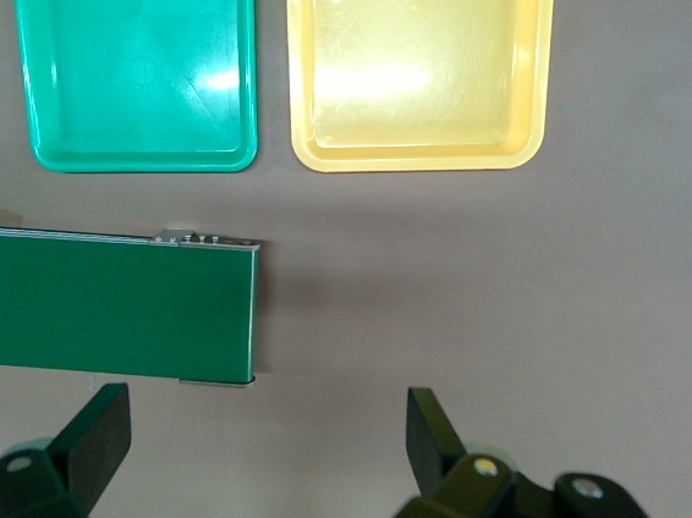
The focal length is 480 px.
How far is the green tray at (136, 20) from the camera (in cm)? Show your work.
Real span: about 24.9 cm
Edges: (21, 51), (253, 51)
Apparent span = 253 - 21 = 232 px
Depth = focal length * real span / apparent span = 480 * 24.9 / 232 = 51.5 cm
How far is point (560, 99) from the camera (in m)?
0.51
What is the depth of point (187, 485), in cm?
62.6
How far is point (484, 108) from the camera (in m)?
0.51
